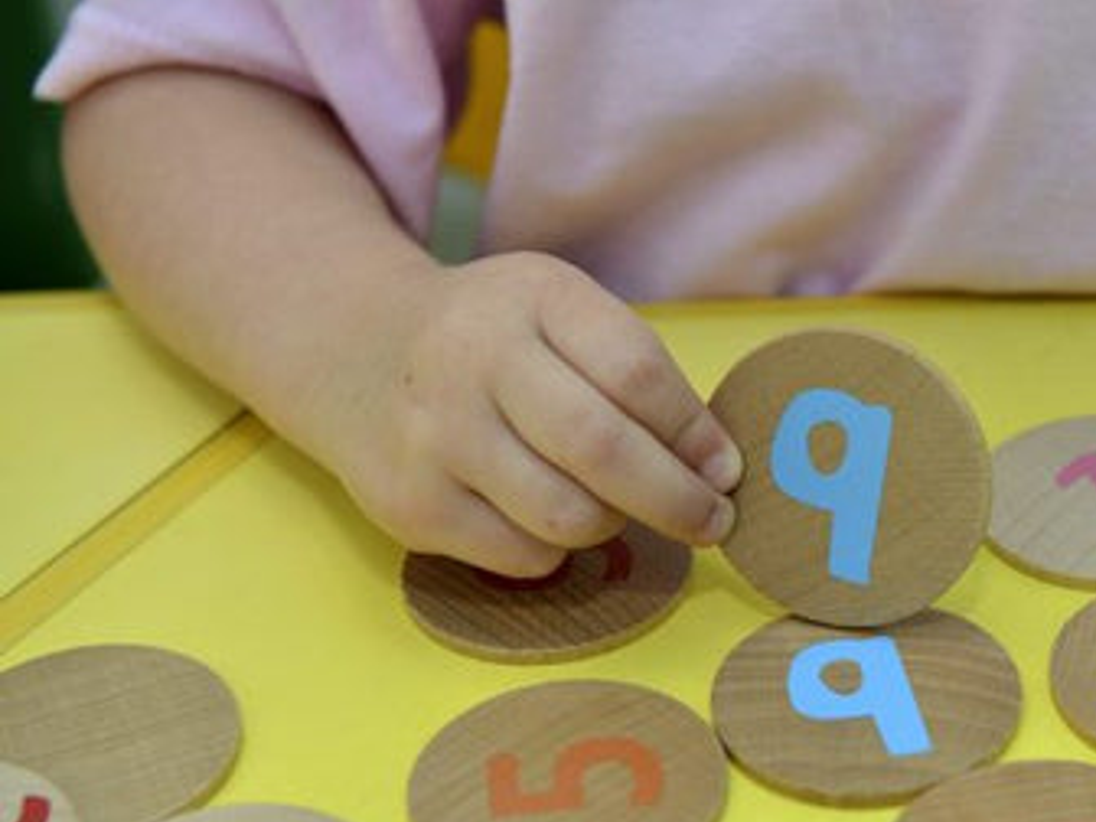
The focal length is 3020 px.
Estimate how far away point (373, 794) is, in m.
0.479
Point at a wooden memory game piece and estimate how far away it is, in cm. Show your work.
Pixel: (852, 477)
Opposite edges: (804, 331), (901, 618)
Span in the image = √((901 − 804)² + (618 − 331)²) = 303 px
True span ≈ 5.1 cm
Distance = focal length × true span / span in the image = 3020 × 5.1 / 303 = 50.8 cm
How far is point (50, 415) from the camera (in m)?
0.585
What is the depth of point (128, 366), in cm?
60.4
